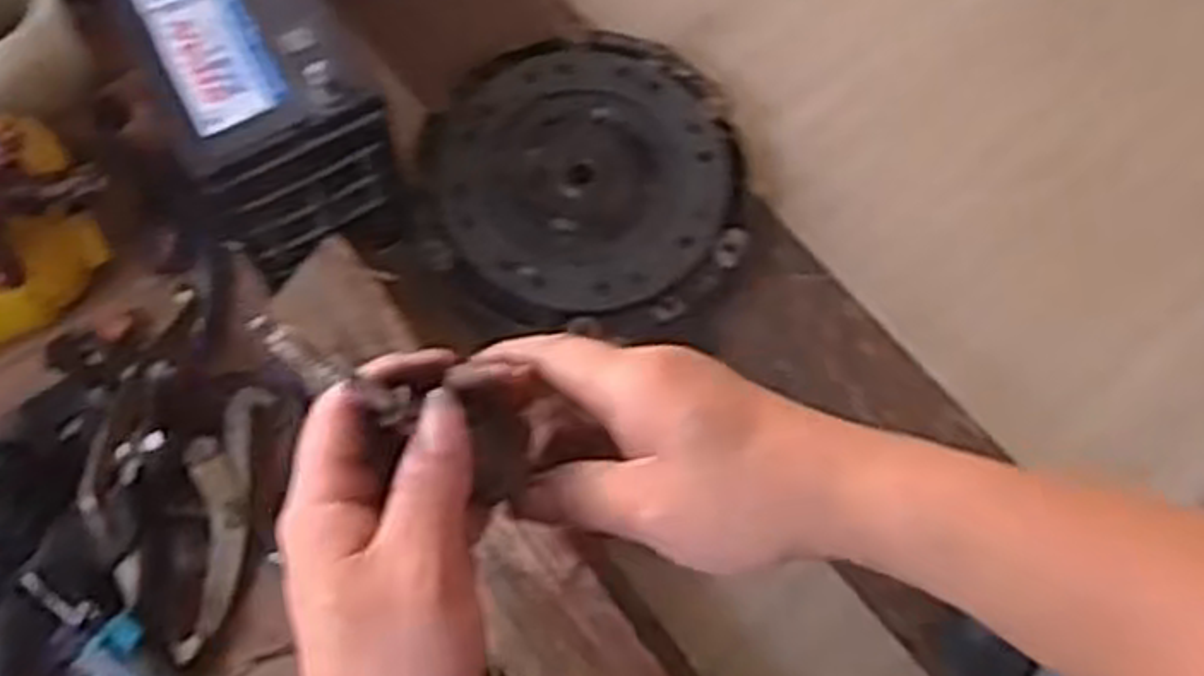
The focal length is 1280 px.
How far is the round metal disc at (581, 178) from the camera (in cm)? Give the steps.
Endpoints: (418, 178), (742, 178)
Real span ≈ 24.0 cm
Span in the image = 742 − 418 = 324 px
Depth = focal length × real span / span in the image = 1280 × 24.0 / 324 = 94.8 cm
